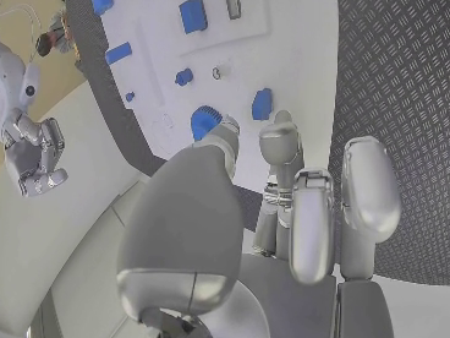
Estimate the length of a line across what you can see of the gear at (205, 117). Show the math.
Physical size ≈ 3.6 cm
Endpoints: (192, 132), (214, 109)
Apparent size = √((214 - 192)² + (132 - 109)²) = 32 px
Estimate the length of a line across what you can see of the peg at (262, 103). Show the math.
Physical size ≈ 2.3 cm
Endpoints: (262, 90), (262, 120)
Apparent size = 120 - 90 = 30 px
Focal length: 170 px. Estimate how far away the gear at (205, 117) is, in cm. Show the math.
Depth = focal length × physical size / apparent size = 170 × 3.6 / 32 = 19.1 cm
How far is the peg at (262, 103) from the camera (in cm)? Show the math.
Depth = focal length × physical size / apparent size = 170 × 2.3 / 30 = 13.0 cm
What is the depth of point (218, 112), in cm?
18.3
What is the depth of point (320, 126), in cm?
13.7
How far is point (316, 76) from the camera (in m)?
0.117
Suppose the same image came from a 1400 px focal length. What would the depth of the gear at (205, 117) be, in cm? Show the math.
Depth = focal length × physical size / apparent size = 1400 × 3.6 / 32 = 157.5 cm
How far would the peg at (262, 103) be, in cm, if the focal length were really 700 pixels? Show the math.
Depth = focal length × physical size / apparent size = 700 × 2.3 / 30 = 53.7 cm
